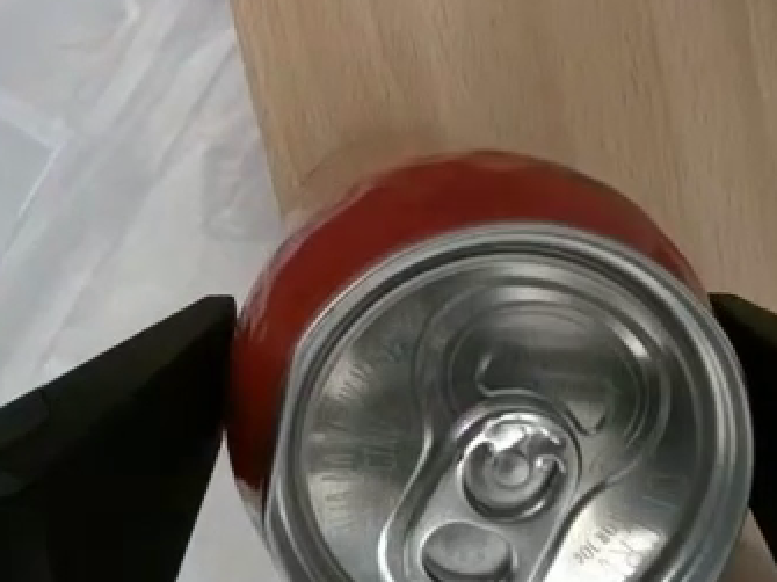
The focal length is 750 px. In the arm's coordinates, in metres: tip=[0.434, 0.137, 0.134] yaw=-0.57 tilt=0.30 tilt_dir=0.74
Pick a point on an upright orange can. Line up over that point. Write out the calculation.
Upright orange can: at (488, 420)
Spot straight below the gripper: (458, 326)
Error right in the image ≈ -0.001 m
Error up in the image ≈ -0.003 m
Image right, in the arm's axes = (cos(yaw), sin(yaw)) = (cos(-0.57), sin(-0.57)) = (0.842, -0.540)
Image up, in the arm's axes = (-sin(yaw), cos(yaw)) = (0.540, 0.842)
Move = error right × image right + error up × image up = -0.001 × (0.842, -0.540) + (-0.003) × (0.540, 0.842) = (-0.002, -0.002) m
Goal = tip + move = (0.434, 0.137) + (-0.002, -0.002) = (0.432, 0.135) m
Length of the move = √((-0.002)² + (-0.002)²) = 0.003 m
Lined up before the move (within 0.02 m)? 0.003 < 0.02, so yes
